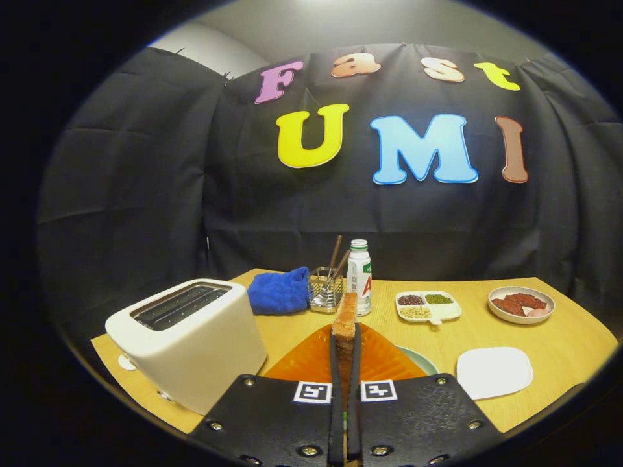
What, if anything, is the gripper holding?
The gripper is holding a piece of bread between its fingers.
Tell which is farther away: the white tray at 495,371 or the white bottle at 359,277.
Farther: the white bottle
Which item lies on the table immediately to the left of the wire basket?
A blue cloth
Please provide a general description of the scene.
A gripper is positioned over a light wooden table, with a white toaster on the left and various dishes, some containing food, on the right. A blue cloth, a wire basket with utensils and a white bottle stand towards the back of the table. Behind it hangs a black cloth backdrop bearing colourful letters that spell "Fast UMI".
